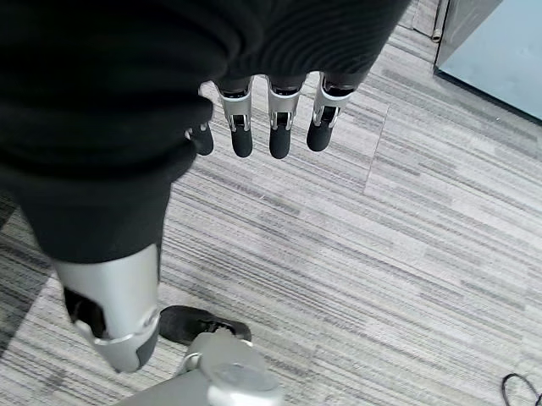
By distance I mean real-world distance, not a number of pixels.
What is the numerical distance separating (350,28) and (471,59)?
0.916m

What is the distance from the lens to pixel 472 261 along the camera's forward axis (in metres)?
0.643

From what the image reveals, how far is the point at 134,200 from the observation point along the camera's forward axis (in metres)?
0.065

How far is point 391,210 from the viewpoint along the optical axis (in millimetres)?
656

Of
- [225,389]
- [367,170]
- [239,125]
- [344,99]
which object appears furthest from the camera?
[367,170]

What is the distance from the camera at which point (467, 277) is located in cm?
63.0

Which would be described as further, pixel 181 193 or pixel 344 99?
pixel 181 193

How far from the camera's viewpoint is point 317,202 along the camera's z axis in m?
0.640

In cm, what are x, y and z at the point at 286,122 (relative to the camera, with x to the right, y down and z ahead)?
(1.8, -6.0, 17.1)

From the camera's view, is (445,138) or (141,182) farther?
(445,138)

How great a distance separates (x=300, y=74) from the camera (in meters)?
0.099

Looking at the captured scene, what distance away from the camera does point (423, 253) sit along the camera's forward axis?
63.4cm

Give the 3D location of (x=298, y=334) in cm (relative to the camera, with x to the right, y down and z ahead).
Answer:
(8.3, 24.6, 55.4)

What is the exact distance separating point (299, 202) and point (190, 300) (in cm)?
32.7

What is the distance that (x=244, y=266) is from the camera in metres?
0.584

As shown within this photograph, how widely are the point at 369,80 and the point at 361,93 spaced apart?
55 mm

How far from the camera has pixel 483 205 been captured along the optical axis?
69.1 cm

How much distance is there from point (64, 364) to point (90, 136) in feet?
2.096

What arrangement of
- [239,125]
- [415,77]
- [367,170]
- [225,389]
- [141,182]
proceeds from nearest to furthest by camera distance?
1. [141,182]
2. [239,125]
3. [225,389]
4. [367,170]
5. [415,77]

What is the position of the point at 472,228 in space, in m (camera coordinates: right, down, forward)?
(0.534, 0.033, 0.668)

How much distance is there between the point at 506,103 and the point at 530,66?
145 millimetres

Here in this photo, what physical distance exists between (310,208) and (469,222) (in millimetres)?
408

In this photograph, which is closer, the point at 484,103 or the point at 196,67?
the point at 196,67
